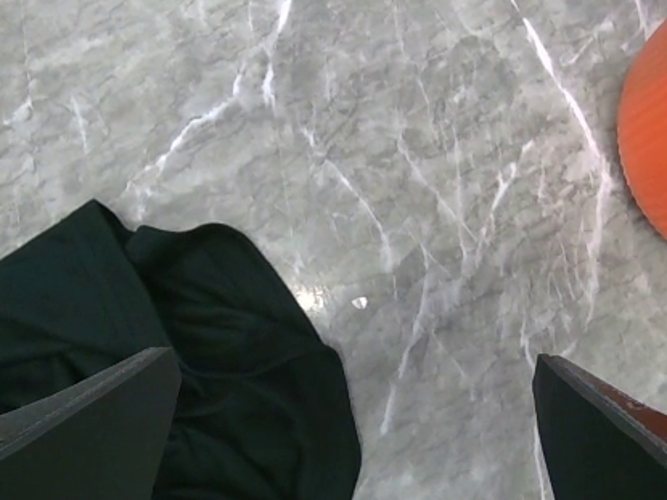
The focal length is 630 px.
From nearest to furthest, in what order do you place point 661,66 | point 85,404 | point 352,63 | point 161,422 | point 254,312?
point 85,404 → point 161,422 → point 661,66 → point 254,312 → point 352,63

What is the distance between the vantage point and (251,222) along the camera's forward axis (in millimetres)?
322

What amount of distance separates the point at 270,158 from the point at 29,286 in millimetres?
127

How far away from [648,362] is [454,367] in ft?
0.339

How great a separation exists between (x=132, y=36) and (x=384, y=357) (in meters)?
0.207

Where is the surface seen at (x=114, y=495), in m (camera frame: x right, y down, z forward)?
(-0.040, 0.045, 0.115)

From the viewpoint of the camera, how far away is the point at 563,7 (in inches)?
13.19

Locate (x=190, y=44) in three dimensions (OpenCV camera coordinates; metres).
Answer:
(-0.072, -0.104, 0.332)

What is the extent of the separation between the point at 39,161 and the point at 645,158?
291 mm

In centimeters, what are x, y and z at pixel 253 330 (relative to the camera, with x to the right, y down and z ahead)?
(-3.8, 3.8, 29.8)

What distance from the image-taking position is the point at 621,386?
0.313 meters

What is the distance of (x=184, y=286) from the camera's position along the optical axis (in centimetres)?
30.4

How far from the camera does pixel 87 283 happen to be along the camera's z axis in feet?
0.937

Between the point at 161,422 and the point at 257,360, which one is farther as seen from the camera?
the point at 257,360

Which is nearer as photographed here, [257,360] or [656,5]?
[257,360]

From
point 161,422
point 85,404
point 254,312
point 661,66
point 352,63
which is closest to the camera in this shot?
point 85,404

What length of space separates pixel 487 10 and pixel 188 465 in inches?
10.69

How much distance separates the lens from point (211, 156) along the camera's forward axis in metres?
0.325

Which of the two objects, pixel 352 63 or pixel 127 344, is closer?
pixel 127 344

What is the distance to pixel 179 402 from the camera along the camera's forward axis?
11.44 inches

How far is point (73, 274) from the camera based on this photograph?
0.289 m

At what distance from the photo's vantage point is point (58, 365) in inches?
11.25

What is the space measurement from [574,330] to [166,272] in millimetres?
206
